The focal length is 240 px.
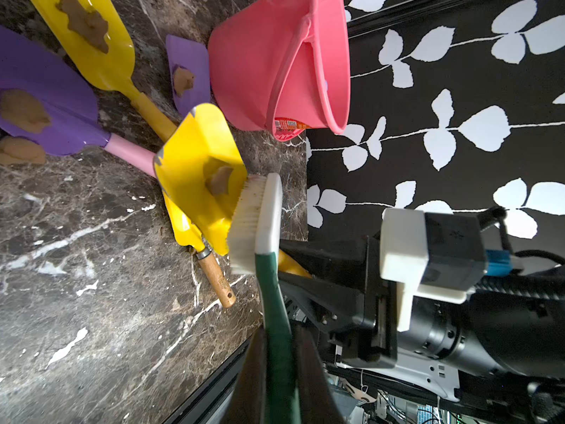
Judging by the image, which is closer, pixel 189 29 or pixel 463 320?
pixel 463 320

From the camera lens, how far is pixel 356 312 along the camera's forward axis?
17.6 centimetres

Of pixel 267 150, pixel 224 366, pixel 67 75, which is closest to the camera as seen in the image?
pixel 67 75

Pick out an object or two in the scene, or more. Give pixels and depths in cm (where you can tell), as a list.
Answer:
- white brush (267, 221)
- brown soil (217, 180)
- wooden-handled trowel (215, 275): 33.1 cm
- yellow trowel (195, 154): 15.7 cm

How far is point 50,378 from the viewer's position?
193 mm

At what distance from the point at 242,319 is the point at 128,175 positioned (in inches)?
12.15

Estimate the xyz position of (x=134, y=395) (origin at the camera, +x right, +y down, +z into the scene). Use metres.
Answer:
(-0.161, 0.186, 0.258)

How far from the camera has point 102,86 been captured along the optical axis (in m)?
0.216

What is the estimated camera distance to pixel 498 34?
0.603 metres

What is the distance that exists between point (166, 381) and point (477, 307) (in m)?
0.336

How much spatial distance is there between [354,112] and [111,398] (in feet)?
2.671

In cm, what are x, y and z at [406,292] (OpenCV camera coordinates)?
(7.5, 4.5, 14.7)

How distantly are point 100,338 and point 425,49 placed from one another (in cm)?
90.7

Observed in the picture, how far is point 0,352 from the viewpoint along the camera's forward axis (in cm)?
16.7

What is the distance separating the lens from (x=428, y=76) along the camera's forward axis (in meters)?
0.671

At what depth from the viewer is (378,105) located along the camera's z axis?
0.734m

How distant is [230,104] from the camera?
0.353m

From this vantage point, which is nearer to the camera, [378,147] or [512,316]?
[512,316]
